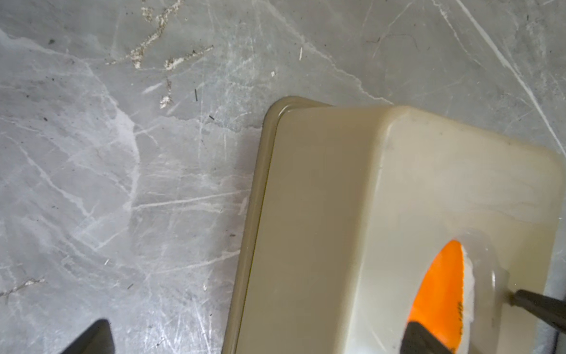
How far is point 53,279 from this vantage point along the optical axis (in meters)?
0.166

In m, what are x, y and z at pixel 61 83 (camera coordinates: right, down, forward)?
(-0.117, -0.046, 0.155)

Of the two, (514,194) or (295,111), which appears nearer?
(514,194)

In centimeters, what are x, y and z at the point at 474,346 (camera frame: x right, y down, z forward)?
(9.4, 7.8, 17.5)

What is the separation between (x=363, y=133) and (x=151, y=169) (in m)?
0.118

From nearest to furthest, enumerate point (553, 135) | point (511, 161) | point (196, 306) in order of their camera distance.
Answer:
1. point (511, 161)
2. point (196, 306)
3. point (553, 135)

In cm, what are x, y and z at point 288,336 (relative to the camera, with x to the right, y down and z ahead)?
(0.2, 7.2, 16.1)

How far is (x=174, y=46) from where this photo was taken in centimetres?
17.5

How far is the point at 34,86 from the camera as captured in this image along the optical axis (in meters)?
0.151

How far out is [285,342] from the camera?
16.3 cm

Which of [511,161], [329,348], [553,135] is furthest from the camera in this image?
[553,135]

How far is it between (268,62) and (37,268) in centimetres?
17.1

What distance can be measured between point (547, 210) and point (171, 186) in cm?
19.8

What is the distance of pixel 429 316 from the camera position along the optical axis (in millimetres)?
166

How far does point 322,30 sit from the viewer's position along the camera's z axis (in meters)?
0.209

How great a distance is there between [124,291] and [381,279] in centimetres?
14.1

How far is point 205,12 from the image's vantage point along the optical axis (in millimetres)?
179

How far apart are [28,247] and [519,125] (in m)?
0.365

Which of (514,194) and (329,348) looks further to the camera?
(514,194)

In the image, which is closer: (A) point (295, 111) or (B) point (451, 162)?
(B) point (451, 162)

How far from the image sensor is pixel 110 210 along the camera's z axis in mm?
173

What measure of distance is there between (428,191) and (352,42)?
0.401 feet

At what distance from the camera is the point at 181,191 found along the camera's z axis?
18.7cm
